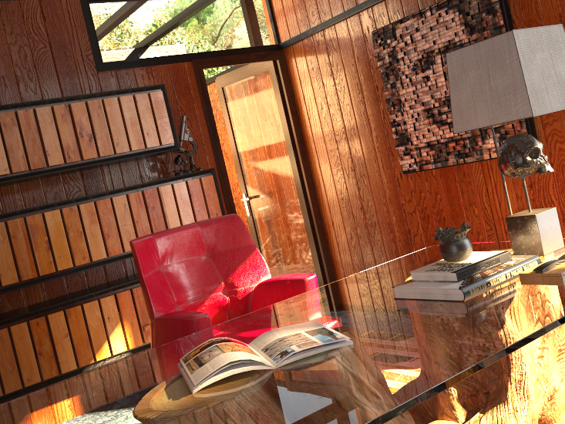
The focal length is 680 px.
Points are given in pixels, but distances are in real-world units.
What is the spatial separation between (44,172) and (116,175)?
58 cm

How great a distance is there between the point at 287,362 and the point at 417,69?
8.28ft

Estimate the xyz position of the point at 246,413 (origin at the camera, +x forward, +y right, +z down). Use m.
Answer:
(1.43, -0.08, 0.42)

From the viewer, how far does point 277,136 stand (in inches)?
197

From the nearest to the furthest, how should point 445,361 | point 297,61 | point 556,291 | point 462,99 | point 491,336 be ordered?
point 445,361
point 491,336
point 556,291
point 462,99
point 297,61

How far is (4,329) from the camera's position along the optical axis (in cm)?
336

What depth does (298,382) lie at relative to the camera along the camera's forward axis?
1.55m

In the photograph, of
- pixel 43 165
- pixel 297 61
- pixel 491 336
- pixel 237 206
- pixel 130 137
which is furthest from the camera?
pixel 237 206

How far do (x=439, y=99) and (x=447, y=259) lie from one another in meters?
1.80

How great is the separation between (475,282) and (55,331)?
2345mm

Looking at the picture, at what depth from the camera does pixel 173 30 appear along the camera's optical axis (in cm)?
439

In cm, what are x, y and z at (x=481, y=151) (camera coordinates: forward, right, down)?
(359, 104, -32)

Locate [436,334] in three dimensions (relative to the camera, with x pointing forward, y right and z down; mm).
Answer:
(1671, 374, 298)

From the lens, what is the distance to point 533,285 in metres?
1.92

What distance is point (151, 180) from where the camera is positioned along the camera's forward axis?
165 inches

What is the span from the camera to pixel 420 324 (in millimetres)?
1791

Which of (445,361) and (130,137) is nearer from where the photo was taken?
(445,361)

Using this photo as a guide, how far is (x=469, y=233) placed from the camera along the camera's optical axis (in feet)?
12.7

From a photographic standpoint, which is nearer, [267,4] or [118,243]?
[118,243]

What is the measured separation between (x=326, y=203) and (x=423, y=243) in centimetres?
90

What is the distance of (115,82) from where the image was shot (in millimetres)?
4117

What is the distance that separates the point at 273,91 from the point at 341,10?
2.91 feet

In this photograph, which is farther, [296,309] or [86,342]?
[86,342]
